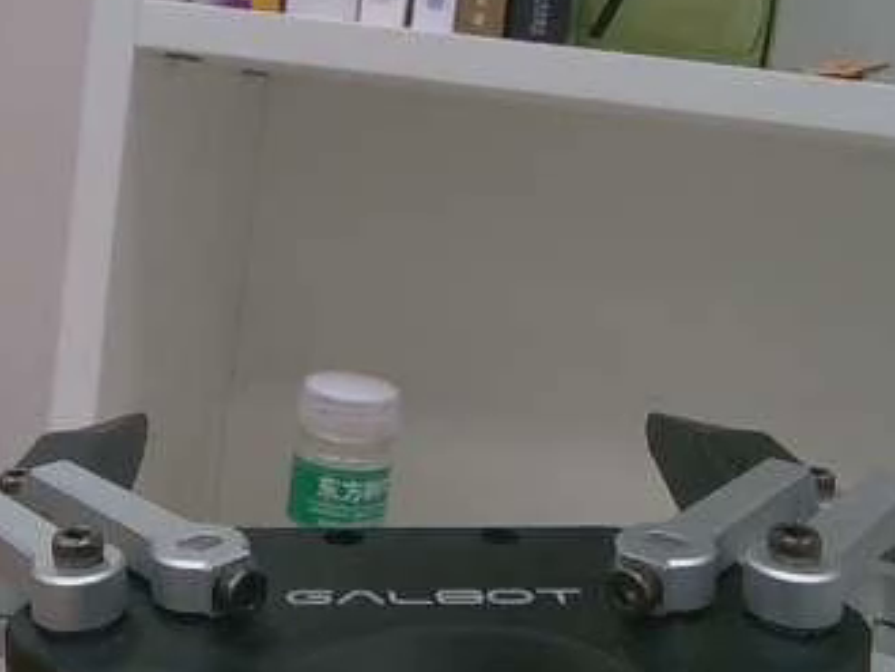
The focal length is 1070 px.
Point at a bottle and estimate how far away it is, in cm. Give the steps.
Location: (349, 412)
Opposite edges: (299, 446), (391, 457)
Apparent span = √((391 − 299)² + (457 − 446)²) = 93 px
Real span ≈ 3.7 cm
Depth = focal length × real span / apparent span = 1070 × 3.7 / 93 = 42.6 cm
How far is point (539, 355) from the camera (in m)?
0.623
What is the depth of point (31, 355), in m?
0.685
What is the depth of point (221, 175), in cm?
55.7
